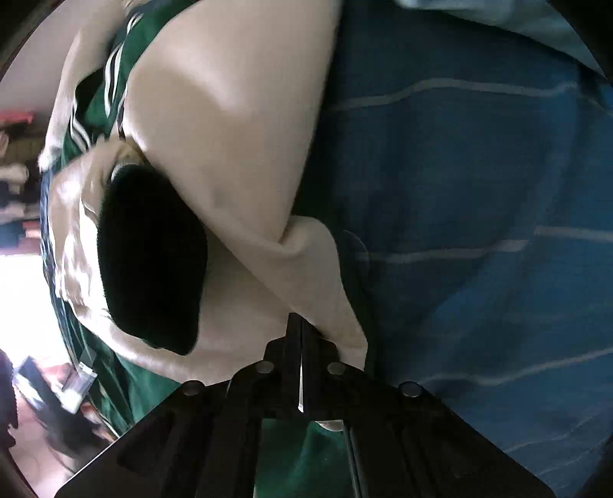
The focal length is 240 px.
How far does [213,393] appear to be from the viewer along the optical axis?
66 mm

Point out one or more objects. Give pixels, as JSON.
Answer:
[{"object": "pale blue pillow", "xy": [517, 27]}, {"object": "cream sleeve", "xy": [238, 153]}, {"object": "blue bedspread", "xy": [478, 229]}, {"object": "dark green cuff", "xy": [153, 261]}]

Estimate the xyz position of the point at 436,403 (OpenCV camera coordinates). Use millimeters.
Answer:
(42, 47, 57)

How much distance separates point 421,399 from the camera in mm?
60

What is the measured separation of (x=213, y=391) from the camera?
67 mm

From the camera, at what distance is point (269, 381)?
0.244ft

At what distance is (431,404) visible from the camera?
0.188 feet

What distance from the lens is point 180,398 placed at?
0.06m

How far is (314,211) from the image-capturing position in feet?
0.30

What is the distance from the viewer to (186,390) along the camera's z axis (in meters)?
0.06
